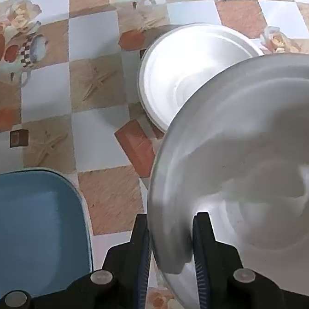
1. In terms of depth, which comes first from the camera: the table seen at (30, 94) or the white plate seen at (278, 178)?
white plate
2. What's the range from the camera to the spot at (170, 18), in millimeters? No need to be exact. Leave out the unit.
319
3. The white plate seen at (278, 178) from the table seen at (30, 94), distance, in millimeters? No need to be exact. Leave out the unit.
276
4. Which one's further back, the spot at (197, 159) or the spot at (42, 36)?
spot at (42, 36)
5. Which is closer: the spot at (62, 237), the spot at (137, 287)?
spot at (137, 287)
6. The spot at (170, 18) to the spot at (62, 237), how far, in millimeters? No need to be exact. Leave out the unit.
278
